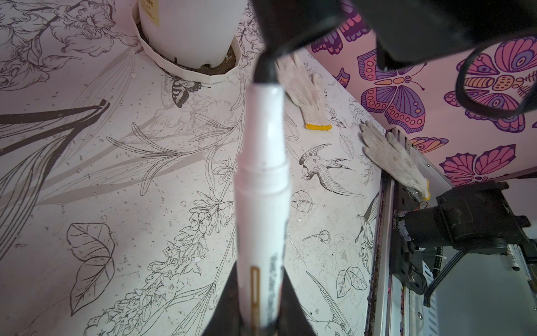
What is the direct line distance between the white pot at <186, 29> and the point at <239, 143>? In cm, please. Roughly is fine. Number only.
15
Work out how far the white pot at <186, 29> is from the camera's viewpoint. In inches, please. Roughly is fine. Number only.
9
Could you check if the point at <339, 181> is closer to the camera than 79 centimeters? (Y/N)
Y
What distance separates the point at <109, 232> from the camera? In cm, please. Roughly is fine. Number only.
18
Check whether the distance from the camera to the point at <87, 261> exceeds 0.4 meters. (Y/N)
N
